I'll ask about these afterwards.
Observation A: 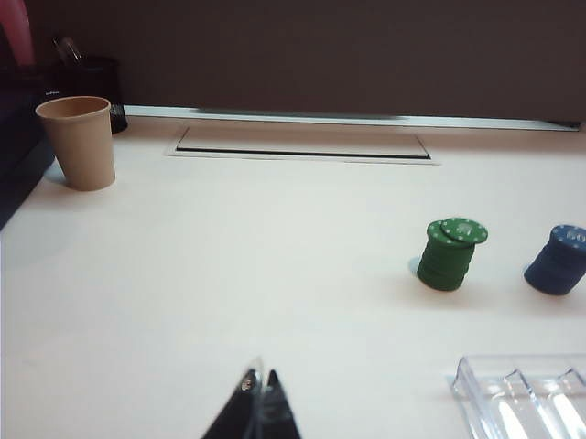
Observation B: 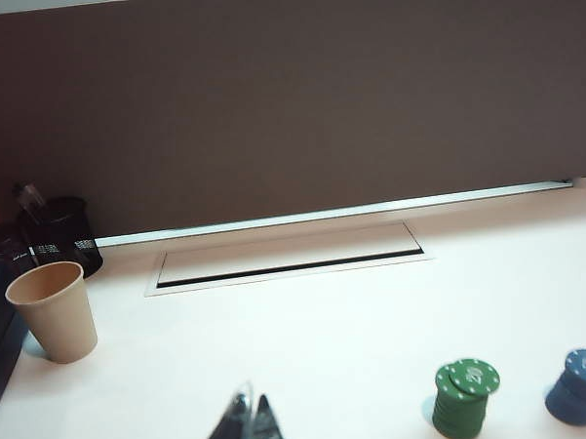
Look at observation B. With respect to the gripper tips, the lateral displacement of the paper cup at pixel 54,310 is 24 cm left.
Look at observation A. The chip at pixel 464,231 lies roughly 30 cm from the fingertips.
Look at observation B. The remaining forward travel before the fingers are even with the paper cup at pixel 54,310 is 29 cm.
